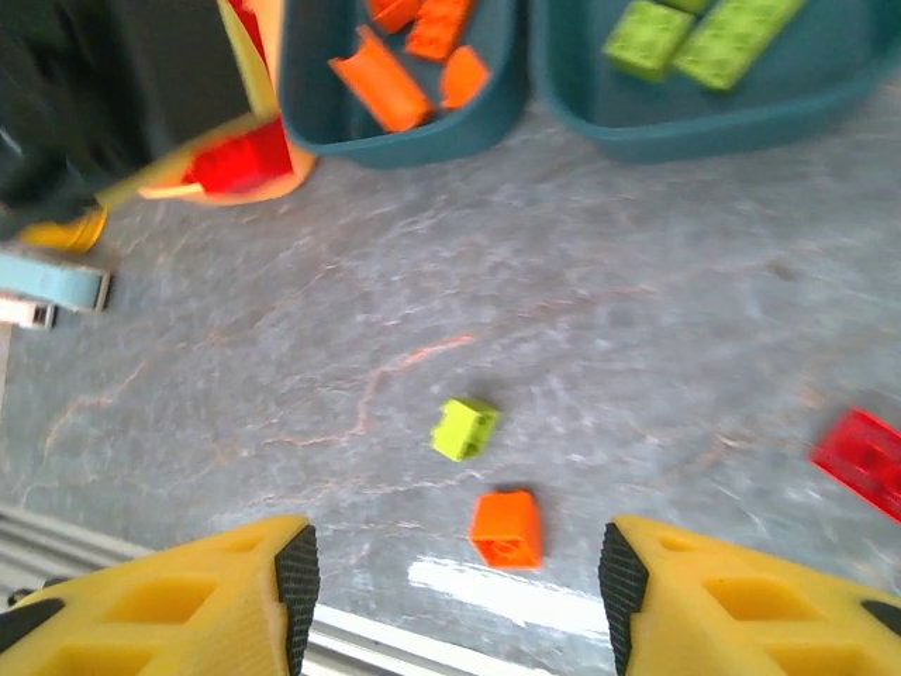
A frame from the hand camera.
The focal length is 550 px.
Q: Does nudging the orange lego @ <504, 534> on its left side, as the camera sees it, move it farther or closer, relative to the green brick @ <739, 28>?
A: closer
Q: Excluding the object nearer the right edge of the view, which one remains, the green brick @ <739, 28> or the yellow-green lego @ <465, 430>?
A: the yellow-green lego
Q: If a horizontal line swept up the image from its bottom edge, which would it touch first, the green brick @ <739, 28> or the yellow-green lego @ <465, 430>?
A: the yellow-green lego
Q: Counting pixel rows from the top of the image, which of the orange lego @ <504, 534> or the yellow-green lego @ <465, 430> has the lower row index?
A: the yellow-green lego
